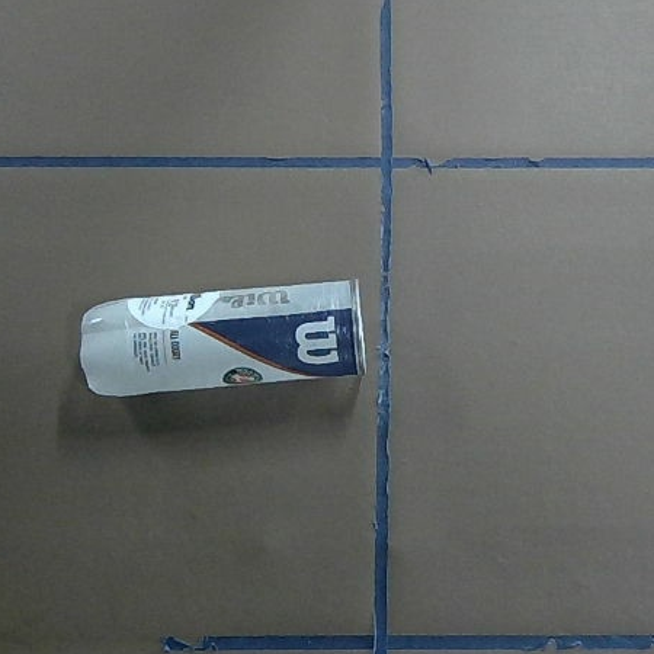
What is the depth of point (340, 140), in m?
0.904
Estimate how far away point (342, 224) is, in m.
0.878
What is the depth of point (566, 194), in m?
0.889
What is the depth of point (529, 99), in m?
0.926
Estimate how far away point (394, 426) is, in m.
0.816
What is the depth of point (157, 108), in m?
0.915
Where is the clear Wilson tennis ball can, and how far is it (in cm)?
(218, 336), 76.2 cm
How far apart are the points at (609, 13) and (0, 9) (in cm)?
56.9
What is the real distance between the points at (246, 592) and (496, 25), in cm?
54.7
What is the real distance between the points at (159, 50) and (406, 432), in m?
0.421
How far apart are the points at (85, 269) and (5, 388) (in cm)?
11.6
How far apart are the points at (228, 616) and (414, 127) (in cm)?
44.1
